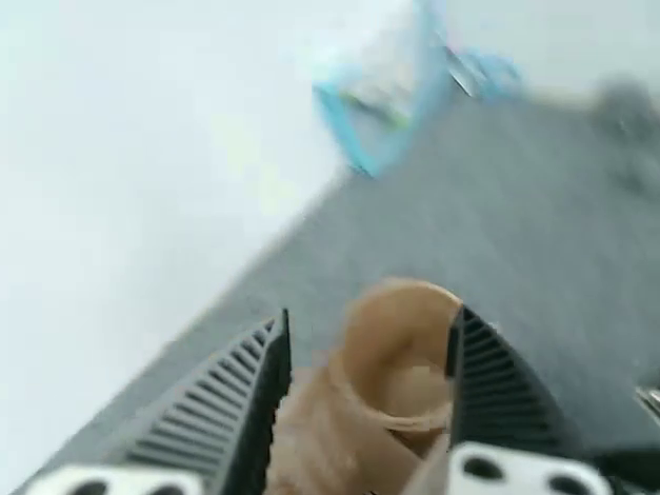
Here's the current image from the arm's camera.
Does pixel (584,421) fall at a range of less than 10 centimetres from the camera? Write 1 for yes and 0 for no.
0
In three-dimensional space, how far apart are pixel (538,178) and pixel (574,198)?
My estimate is 3.7 centimetres.
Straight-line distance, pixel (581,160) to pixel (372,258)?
Approximately 23.1 centimetres.
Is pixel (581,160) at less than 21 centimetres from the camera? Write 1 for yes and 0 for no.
0
